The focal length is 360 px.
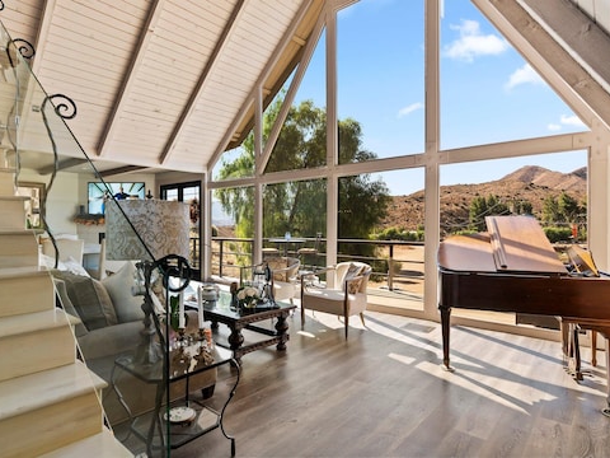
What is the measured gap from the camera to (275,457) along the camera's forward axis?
6.60 feet

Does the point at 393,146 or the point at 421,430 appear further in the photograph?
the point at 393,146

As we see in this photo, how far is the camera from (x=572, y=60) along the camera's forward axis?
9.29ft

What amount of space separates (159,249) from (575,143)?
429cm

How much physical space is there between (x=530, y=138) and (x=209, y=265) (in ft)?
20.7

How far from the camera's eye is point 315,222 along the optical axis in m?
6.07

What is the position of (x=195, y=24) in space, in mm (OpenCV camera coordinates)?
(-1606, -2954, 5162)

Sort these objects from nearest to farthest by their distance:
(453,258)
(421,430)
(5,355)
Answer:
(5,355)
(421,430)
(453,258)

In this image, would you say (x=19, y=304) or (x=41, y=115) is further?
(x=41, y=115)

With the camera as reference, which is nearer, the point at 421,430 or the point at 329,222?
the point at 421,430

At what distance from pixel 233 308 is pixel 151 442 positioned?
7.39 feet

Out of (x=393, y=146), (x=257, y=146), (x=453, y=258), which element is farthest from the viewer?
(x=257, y=146)

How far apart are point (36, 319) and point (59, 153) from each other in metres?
0.87

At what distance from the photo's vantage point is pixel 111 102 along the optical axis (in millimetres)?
5372

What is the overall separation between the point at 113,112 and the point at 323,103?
3.32 meters

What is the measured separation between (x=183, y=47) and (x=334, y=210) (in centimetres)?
335

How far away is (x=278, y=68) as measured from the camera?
258 inches

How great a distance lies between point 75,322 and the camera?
1586 millimetres

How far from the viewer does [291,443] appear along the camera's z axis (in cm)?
214

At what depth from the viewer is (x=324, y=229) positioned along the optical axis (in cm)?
591

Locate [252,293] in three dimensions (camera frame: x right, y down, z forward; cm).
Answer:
(-53, 63, 355)

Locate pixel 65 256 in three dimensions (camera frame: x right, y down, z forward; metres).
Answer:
(-1.26, 0.14, 1.82)

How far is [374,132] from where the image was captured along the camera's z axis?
5.48 m
